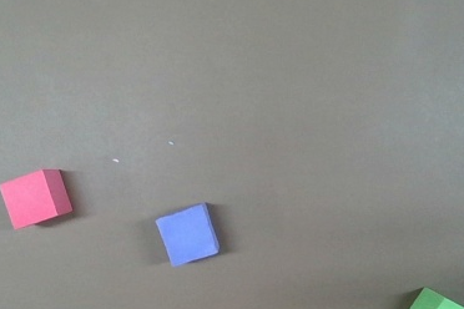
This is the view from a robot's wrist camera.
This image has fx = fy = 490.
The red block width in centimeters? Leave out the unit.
7.5
